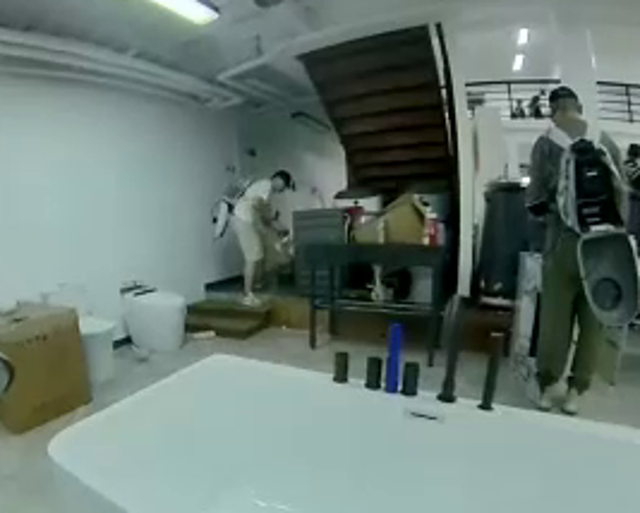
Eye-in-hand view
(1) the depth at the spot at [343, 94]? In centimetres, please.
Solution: about 422.2 centimetres
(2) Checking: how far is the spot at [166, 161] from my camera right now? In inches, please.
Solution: about 145.6 inches
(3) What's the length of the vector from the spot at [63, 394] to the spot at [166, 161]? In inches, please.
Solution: about 107.4 inches
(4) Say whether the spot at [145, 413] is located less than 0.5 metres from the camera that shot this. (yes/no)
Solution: no
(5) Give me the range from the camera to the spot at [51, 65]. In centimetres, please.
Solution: about 238.7 centimetres
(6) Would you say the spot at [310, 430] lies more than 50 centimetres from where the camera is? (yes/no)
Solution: yes
